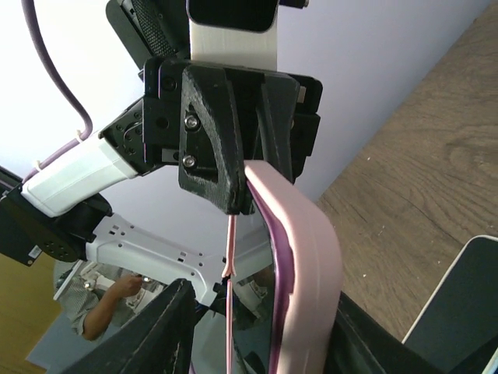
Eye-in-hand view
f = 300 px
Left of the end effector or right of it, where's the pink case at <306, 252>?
Should be right.
